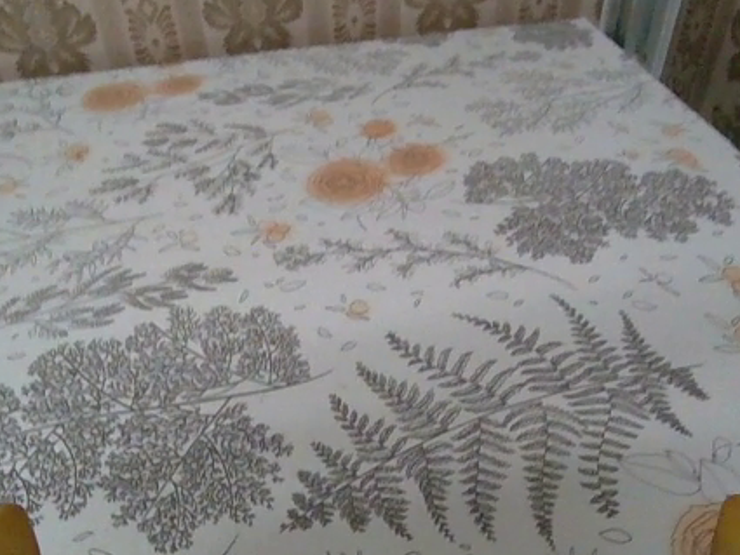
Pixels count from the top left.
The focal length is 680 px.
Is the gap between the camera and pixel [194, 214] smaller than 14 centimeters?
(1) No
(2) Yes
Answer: (1) No
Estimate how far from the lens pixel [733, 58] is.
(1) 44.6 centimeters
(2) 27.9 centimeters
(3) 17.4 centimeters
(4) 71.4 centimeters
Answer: (1) 44.6 centimeters
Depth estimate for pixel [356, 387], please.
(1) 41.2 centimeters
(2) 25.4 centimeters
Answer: (2) 25.4 centimeters
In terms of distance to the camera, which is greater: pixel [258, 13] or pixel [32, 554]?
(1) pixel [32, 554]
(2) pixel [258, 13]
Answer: (2) pixel [258, 13]
